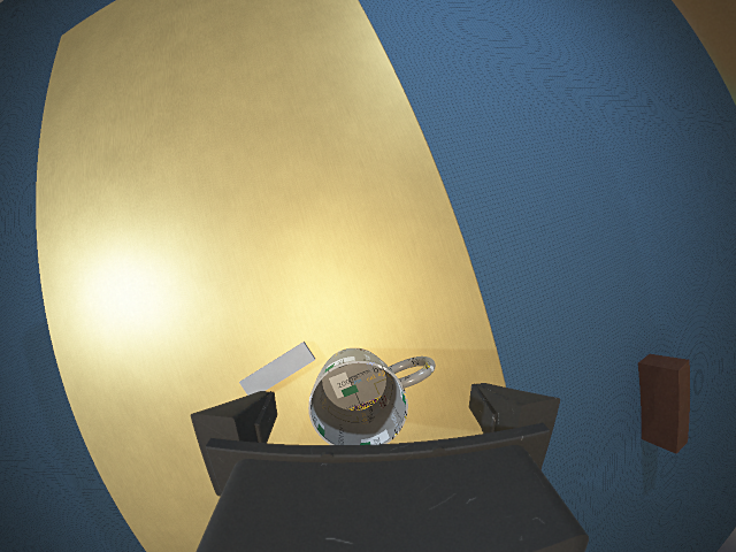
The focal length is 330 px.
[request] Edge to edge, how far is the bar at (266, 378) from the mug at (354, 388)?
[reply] 1.1 cm
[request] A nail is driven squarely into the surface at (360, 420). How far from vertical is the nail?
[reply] 86°
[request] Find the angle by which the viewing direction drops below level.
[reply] 84°
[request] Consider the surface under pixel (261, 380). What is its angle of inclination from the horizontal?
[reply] 0°
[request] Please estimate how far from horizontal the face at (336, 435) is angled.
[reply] 89°
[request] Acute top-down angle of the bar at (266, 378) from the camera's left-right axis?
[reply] 33°
